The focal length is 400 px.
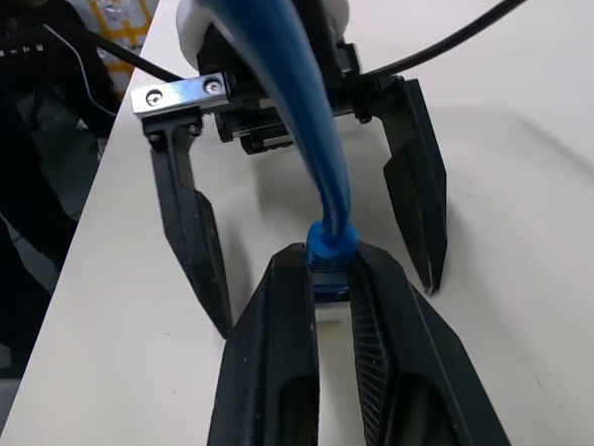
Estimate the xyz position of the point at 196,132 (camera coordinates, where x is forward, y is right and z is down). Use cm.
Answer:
(14.5, -3.7, -3.3)

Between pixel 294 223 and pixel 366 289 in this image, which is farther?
pixel 294 223

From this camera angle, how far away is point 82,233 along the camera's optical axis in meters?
0.210

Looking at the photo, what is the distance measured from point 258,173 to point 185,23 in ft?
0.283

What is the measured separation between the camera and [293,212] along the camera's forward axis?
18.9 cm

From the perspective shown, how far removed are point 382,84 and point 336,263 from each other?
92mm

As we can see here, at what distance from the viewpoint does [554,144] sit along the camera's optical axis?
0.198 meters

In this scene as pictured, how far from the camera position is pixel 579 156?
191 millimetres

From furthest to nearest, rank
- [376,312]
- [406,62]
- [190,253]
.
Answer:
[406,62]
[190,253]
[376,312]

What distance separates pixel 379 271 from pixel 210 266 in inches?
2.61

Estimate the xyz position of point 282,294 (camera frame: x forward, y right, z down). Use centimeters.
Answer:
(7.2, -0.3, 1.3)

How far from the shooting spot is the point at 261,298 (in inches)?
2.83

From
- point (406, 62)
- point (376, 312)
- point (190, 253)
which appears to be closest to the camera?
point (376, 312)

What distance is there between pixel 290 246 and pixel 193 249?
4.8 cm

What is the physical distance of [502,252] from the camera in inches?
6.01

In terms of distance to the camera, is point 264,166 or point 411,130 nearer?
point 411,130

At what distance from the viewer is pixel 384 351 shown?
0.063 m

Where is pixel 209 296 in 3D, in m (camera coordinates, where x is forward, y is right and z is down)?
(0.128, -0.028, 0.024)

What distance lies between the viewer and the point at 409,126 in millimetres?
144

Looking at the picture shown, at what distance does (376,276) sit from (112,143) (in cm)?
23.5

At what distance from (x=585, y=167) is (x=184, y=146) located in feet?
0.588

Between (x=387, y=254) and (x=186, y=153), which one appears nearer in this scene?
(x=387, y=254)

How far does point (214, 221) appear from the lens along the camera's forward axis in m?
0.144
